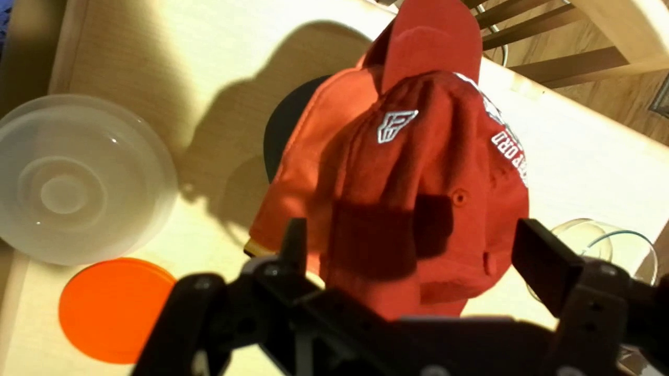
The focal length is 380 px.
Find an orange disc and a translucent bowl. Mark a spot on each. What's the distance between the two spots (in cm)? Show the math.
Orange disc: at (115, 295), depth ≈ 50.3 cm
Translucent bowl: at (89, 176), depth ≈ 41.8 cm
Gap in the image plane ≈ 15.5 cm
Depth gap = 50.3 − 41.8 = 8.5 cm
Straight-line distance = √(gap in the image plane² + depth gap²) = √(15.5² + 8.5²) = 17.7 cm
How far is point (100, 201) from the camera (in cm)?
42.7
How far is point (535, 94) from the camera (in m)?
0.535
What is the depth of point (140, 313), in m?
0.518
